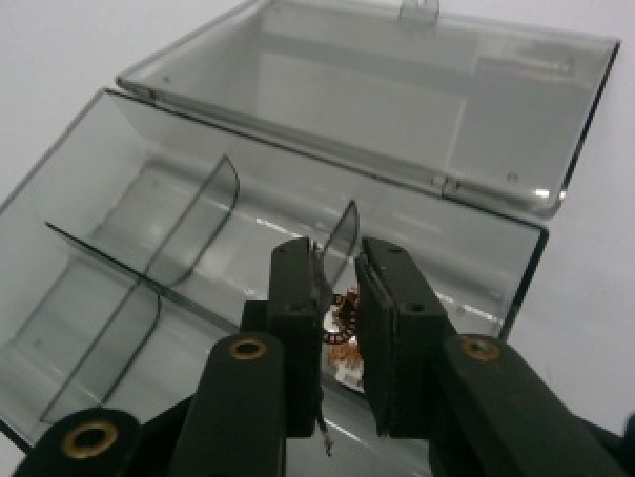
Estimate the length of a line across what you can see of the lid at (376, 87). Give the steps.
Actual size ≈ 20.4 cm
Endpoints: (176, 46), (586, 131)
Size in pixels = √((586 − 176)² + (131 − 46)²) = 419 px
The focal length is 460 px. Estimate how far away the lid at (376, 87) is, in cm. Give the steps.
Depth = focal length × actual size / size in pixels = 460 × 20.4 / 419 = 22.4 cm
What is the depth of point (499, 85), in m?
0.204
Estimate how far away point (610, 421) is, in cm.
13.7
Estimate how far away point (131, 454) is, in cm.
5.3
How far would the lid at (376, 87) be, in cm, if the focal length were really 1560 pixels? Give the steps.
Depth = focal length × actual size / size in pixels = 1560 × 20.4 / 419 = 76.0 cm
